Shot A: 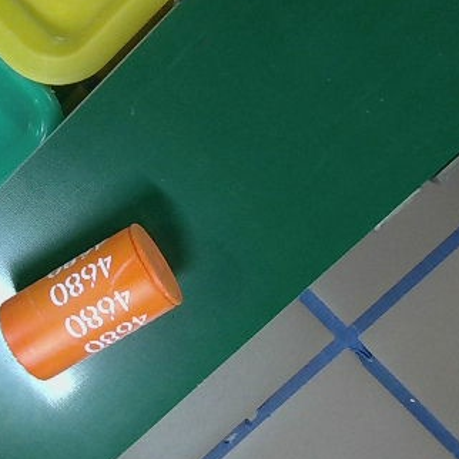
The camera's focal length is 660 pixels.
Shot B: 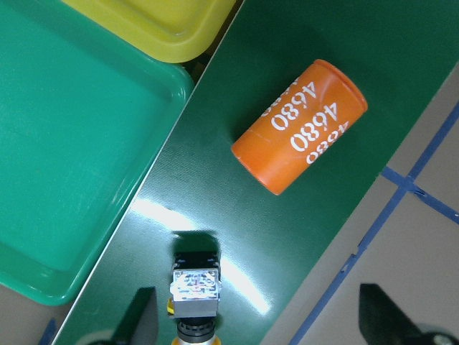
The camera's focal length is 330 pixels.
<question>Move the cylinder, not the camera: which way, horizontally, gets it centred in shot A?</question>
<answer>Right.</answer>
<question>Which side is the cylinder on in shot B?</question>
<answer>Right.</answer>
